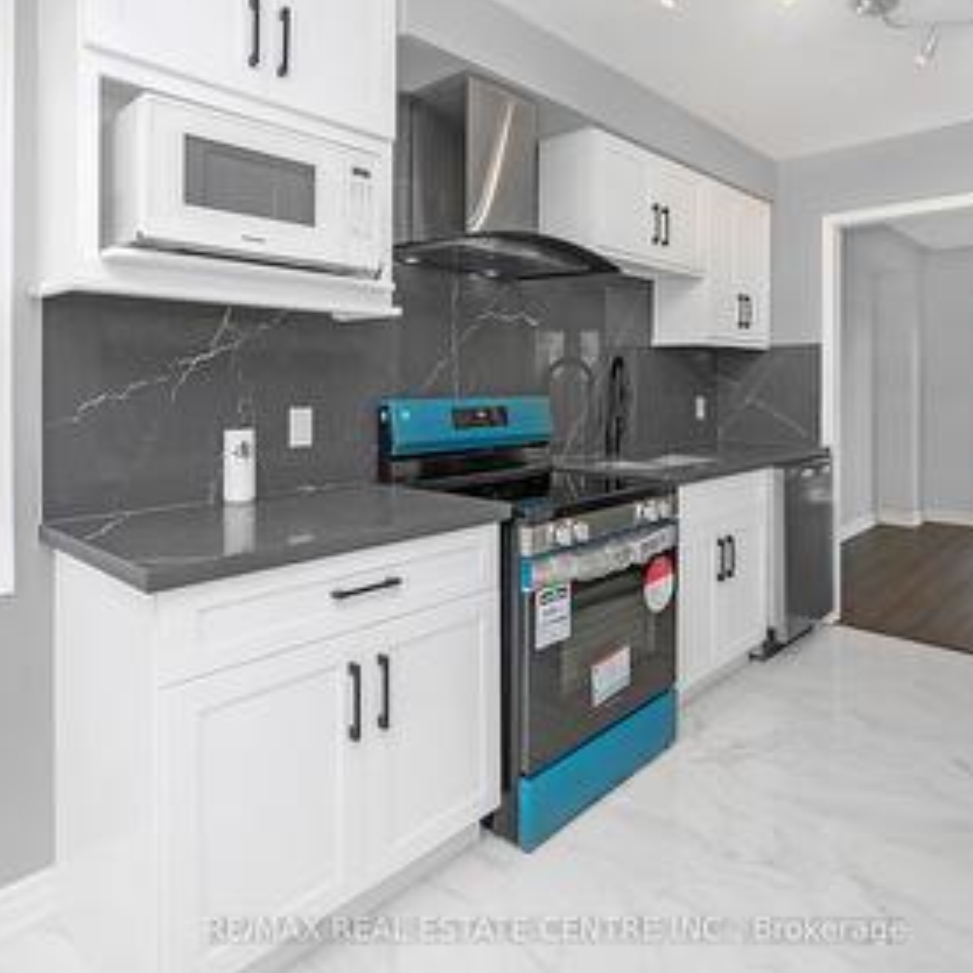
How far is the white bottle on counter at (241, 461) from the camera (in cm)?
203.9
